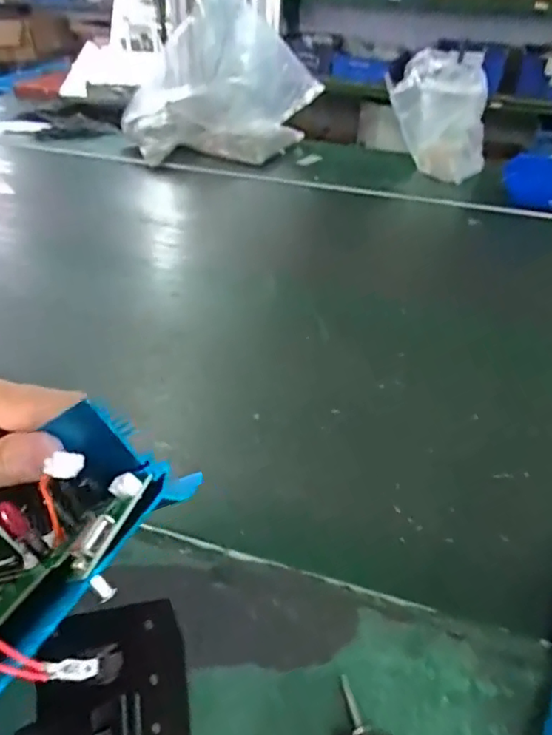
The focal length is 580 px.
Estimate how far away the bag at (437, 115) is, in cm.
110.4
